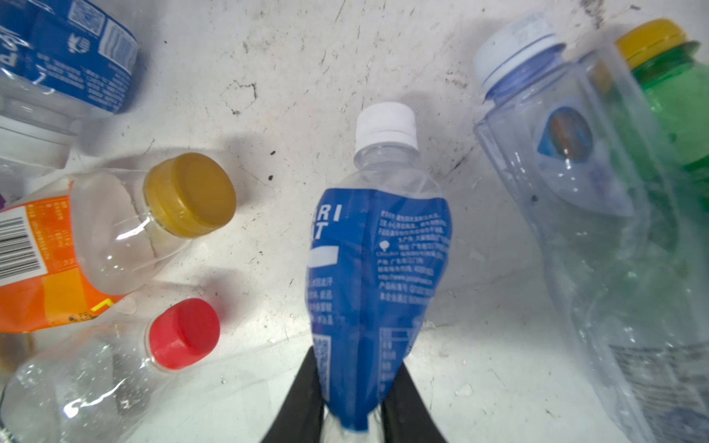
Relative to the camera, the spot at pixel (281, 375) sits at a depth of 15.6 cm.
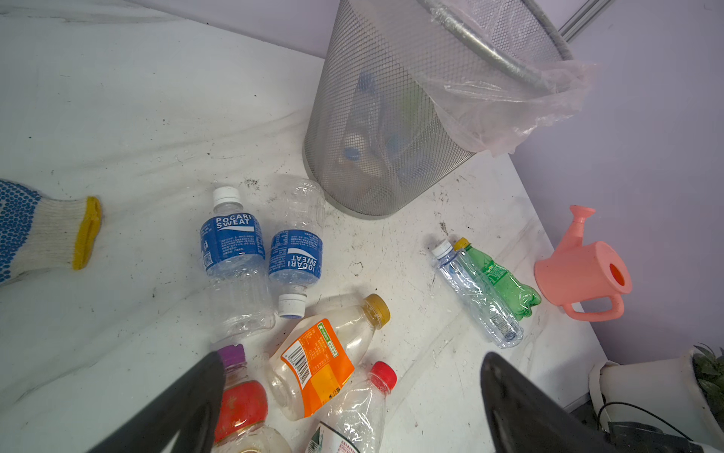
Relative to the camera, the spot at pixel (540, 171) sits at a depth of 72.4 cm.
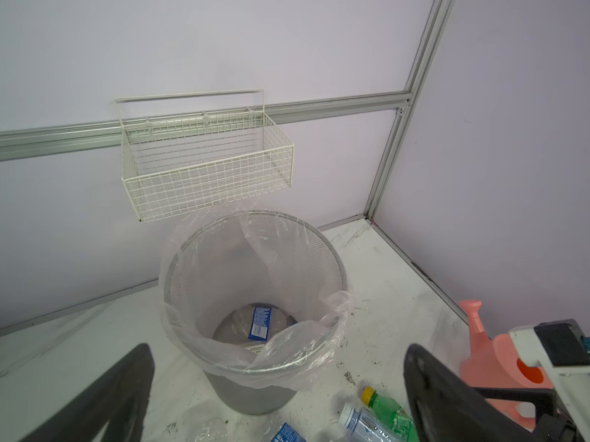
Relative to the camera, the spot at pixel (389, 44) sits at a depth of 58.7 cm.
